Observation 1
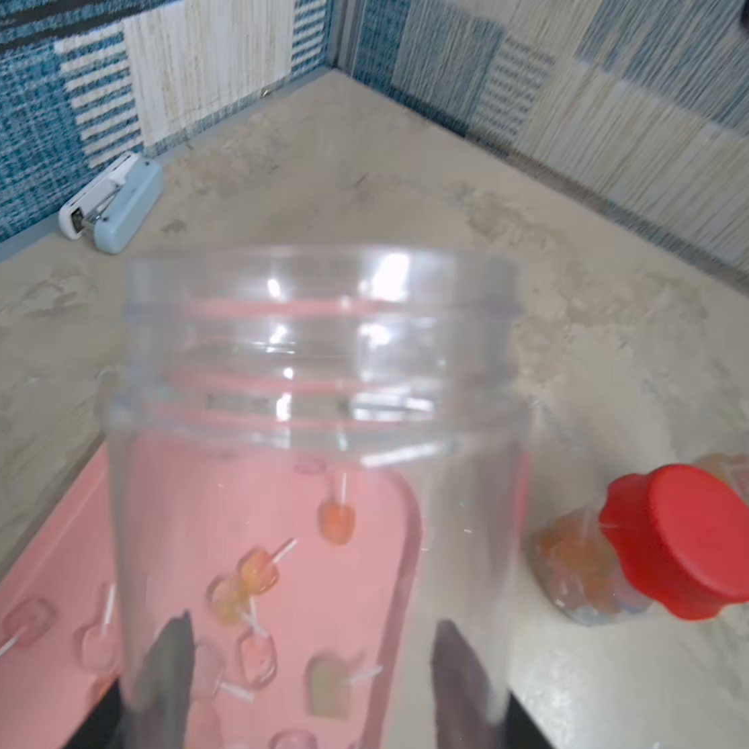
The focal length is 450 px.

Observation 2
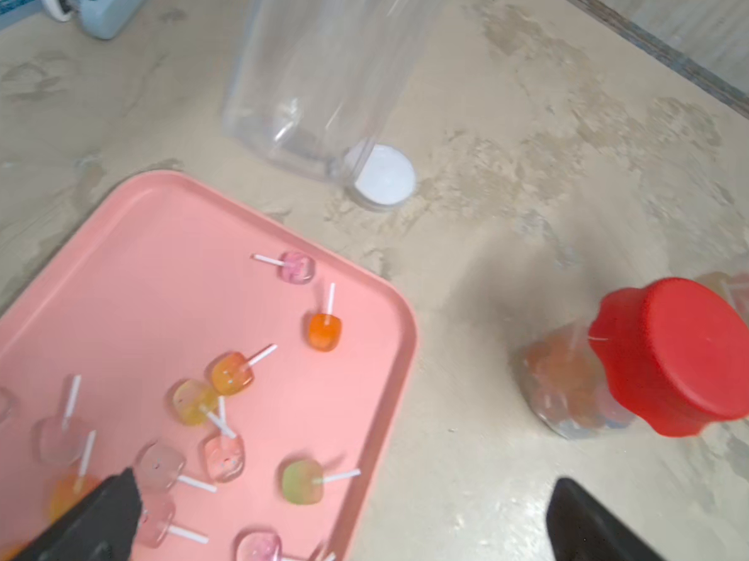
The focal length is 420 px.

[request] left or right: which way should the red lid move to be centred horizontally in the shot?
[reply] left
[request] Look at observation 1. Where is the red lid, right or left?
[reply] right
